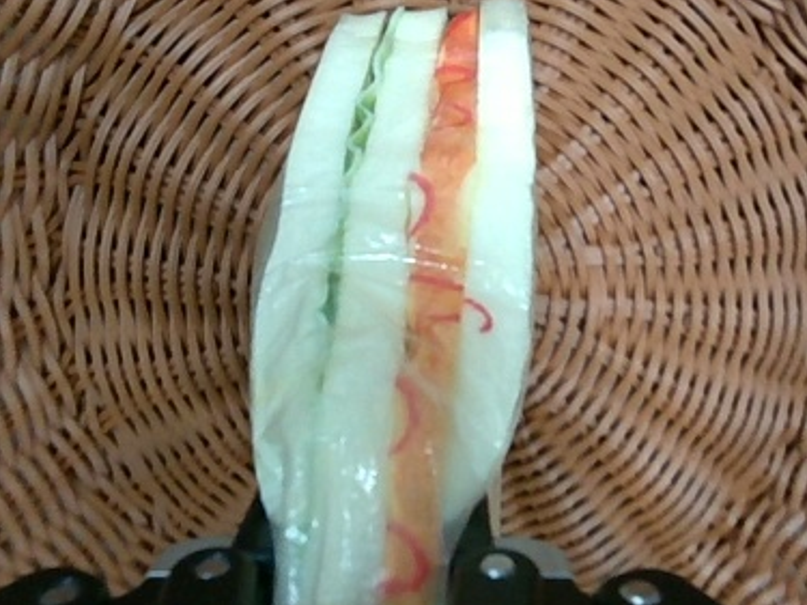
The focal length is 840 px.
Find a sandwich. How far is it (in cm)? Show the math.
Position in the image: (394, 373)
Endpoints: (252, 363), (526, 371)
Span in the image = sqrt((526 - 252)**2 + (371 - 363)**2) = 274 px
Real span ~ 4.8 cm
Depth = focal length * real span / span in the image = 840 * 4.8 / 274 = 14.7 cm
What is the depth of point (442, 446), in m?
0.138
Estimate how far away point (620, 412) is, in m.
0.235
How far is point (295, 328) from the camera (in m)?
0.146
